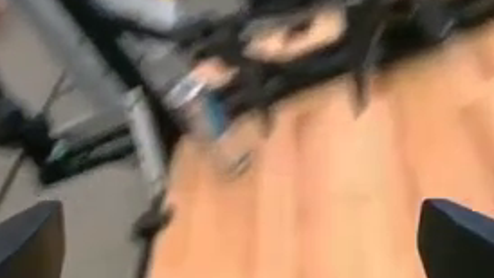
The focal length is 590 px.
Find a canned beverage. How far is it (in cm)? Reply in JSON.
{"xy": [192, 100], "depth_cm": 70.5}
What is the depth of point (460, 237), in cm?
9.3
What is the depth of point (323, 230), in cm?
62.5
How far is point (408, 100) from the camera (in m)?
0.701
